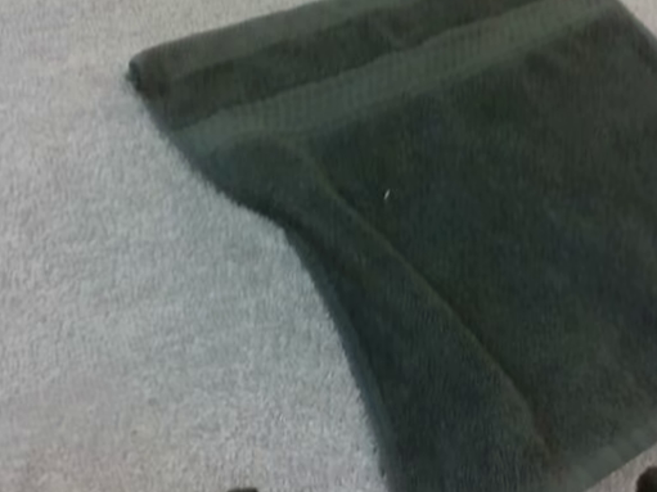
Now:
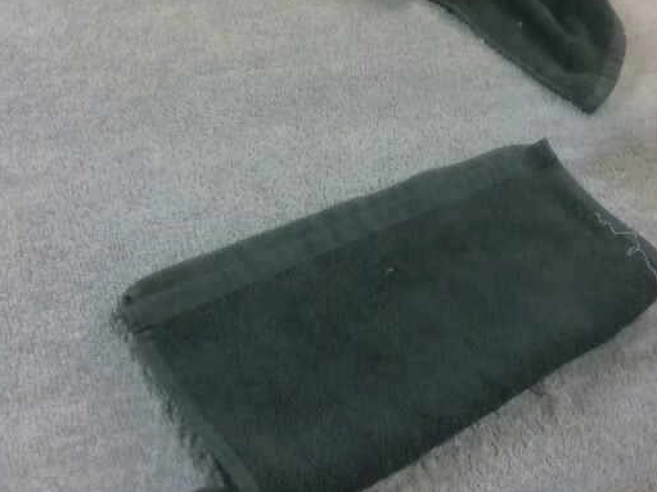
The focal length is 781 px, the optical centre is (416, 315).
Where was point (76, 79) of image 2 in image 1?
out of view
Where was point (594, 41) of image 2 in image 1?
out of view
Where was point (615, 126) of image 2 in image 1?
out of view
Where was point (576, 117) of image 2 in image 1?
out of view
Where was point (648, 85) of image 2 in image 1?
out of view
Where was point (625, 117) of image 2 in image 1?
out of view
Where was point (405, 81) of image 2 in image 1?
out of view
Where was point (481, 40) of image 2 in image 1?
out of view
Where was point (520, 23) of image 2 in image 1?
out of view
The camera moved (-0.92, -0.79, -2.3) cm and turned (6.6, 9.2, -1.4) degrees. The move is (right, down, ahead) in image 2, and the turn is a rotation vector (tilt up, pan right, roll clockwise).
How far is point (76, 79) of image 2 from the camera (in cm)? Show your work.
Same point in image 1: out of view, so can't triangulate
Estimated depth ≈ 36.4 cm
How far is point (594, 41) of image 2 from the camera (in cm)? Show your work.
Same point in image 1: out of view, so can't triangulate
Estimated depth ≈ 52.4 cm
